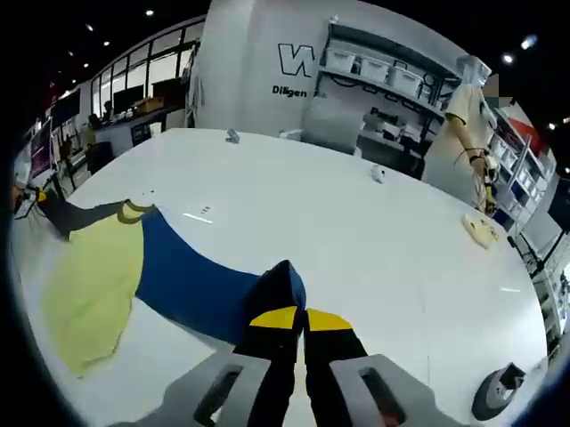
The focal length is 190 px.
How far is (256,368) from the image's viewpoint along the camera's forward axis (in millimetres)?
52

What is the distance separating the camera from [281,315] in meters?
0.101

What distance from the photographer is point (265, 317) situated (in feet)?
0.316
